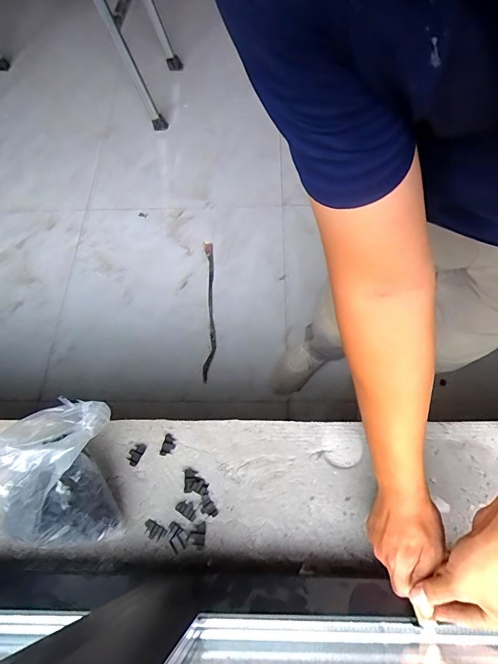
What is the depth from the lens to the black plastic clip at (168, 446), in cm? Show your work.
Opposite edges: (171, 434), (164, 456)
Real size parallel to the image plane ≈ 3.5 cm
Size in the image = √((171 − 164)² + (456 − 434)²) = 23 px
Focal length ≈ 390 px
Depth = focal length × real size / size in the image = 390 × 3.5 / 23 = 59.3 cm
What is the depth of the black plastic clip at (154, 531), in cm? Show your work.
Opposite edges: (144, 522), (165, 535)
Real size parallel to the image plane ≈ 3.4 cm
Size in the image = √((165 − 144)² + (535 − 522)²) = 25 px
Depth = focal length × real size / size in the image = 390 × 3.4 / 25 = 53.0 cm
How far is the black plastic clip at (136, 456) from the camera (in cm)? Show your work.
Opposite edges: (143, 443), (130, 465)
Real size parallel to the image plane ≈ 3.9 cm
Size in the image = √((143 − 130)² + (465 − 443)²) = 26 px
Depth = focal length × real size / size in the image = 390 × 3.9 / 26 = 58.5 cm
